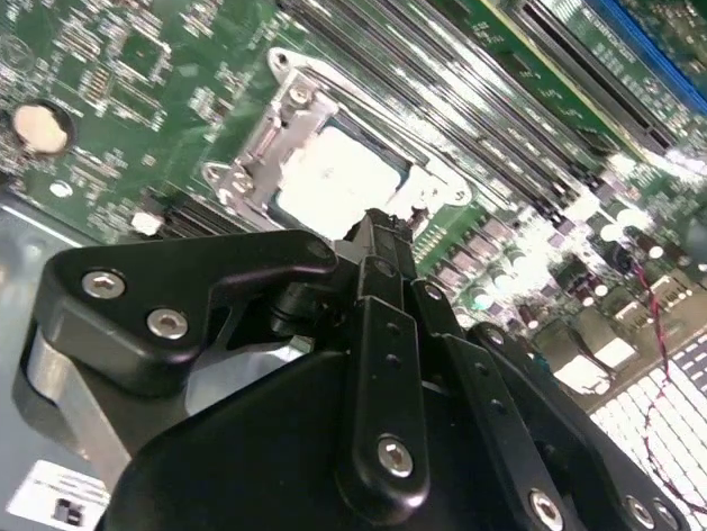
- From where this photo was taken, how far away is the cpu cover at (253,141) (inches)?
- ~7.2 inches
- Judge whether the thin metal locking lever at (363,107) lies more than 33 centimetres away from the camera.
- no
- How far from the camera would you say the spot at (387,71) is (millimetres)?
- ~172 millimetres
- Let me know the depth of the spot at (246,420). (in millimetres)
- ~65 millimetres
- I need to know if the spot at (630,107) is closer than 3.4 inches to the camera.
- no
